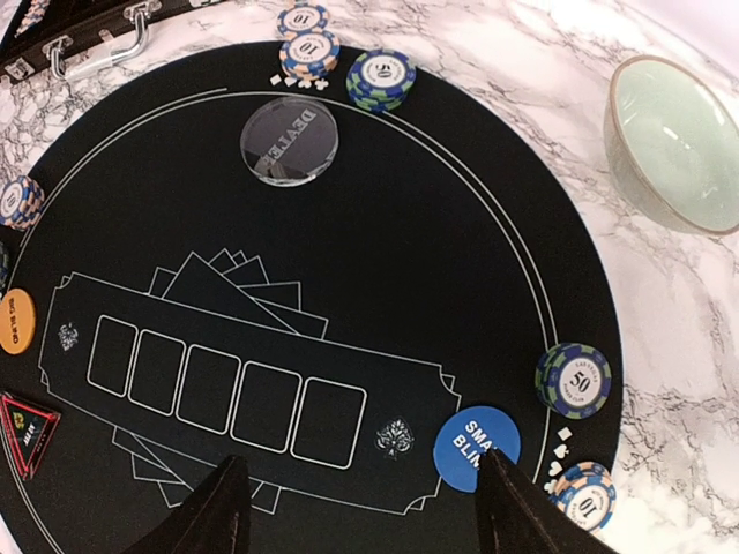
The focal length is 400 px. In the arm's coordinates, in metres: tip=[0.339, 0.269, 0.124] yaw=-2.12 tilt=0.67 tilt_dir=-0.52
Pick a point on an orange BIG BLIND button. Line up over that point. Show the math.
Orange BIG BLIND button: pixel (16, 308)
Where the gripper would land: (367, 418)
Error right in the picture ≈ -0.258 m
Error up in the picture ≈ 0.057 m
Picture right, in the arm's axes = (cos(yaw), sin(yaw)) = (cos(-2.12), sin(-2.12)) = (-0.522, -0.853)
Picture up, in the arm's axes = (-sin(yaw), cos(yaw)) = (0.853, -0.522)
Move = error right × picture right + error up × picture up = -0.258 × (-0.522, -0.853) + 0.057 × (0.853, -0.522) = (0.183, 0.190) m
Goal = tip + move = (0.339, 0.269) + (0.183, 0.190) = (0.522, 0.459) m
Length of the move = √(0.183² + 0.190²) = 0.264 m
Lined up before the move (within 0.02 m)? 0.264 ≥ 0.02, so no
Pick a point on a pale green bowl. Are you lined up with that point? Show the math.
Pale green bowl: pixel (671, 133)
Where the gripper would land: (367, 418)
Error right in the picture ≈ 0.208 m
Error up in the picture ≈ 0.164 m
Picture right, in the arm's axes = (cos(yaw), sin(yaw)) = (cos(-2.12), sin(-2.12)) = (-0.522, -0.853)
Picture up, in the arm's axes = (-sin(yaw), cos(yaw)) = (0.853, -0.522)
Move = error right × picture right + error up × picture up = 0.208 × (-0.522, -0.853) + 0.164 × (0.853, -0.522) = (0.031, -0.263) m
Goal = tip + move = (0.339, 0.269) + (0.031, -0.263) = (0.370, 0.006) m
Length of the move = √(0.031² + (-0.263)²) = 0.265 m
Lined up (within 0.02 m)? 0.265 ≥ 0.02, so no
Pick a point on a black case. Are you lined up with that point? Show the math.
Black case: pixel (81, 20)
Where the gripper would land: (367, 418)
Error right in the picture ≈ -0.245 m
Error up in the picture ≈ 0.304 m
Picture right, in the arm's axes = (cos(yaw), sin(yaw)) = (cos(-2.12), sin(-2.12)) = (-0.522, -0.853)
Picture up, in the arm's axes = (-sin(yaw), cos(yaw)) = (0.853, -0.522)
Move = error right × picture right + error up × picture up = -0.245 × (-0.522, -0.853) + 0.304 × (0.853, -0.522) = (0.387, 0.050) m
Goal = tip + move = (0.339, 0.269) + (0.387, 0.050) = (0.726, 0.319) m
Length of the move = √(0.387² + 0.050²) = 0.390 m
Lined up (within 0.02 m)? 0.390 ≥ 0.02, so no
